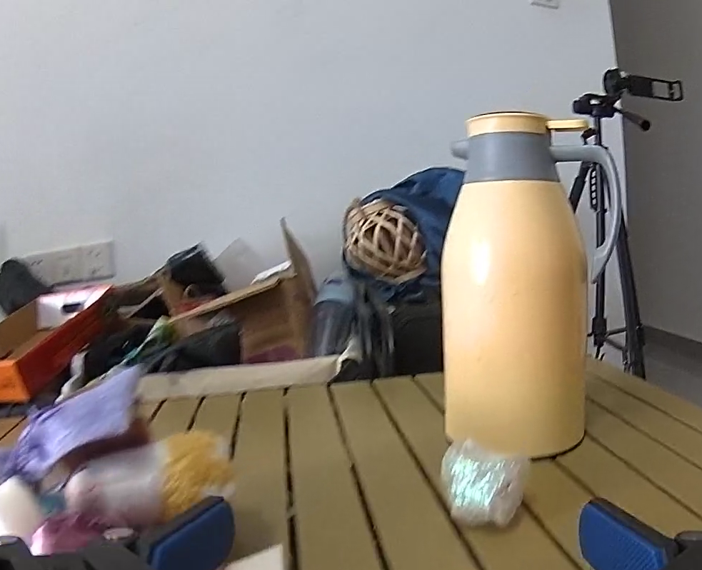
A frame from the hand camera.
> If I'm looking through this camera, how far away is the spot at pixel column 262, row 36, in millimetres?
The depth is 1229 millimetres.
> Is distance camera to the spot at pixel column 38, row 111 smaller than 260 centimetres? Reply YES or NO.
YES
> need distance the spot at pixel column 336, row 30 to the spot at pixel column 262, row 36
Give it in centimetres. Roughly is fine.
My estimate is 18 centimetres.
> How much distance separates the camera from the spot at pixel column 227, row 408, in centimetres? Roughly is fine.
66 centimetres, roughly.
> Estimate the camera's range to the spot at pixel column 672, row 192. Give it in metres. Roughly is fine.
Estimated at 2.37 metres.
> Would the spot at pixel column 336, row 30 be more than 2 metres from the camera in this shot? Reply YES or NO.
NO
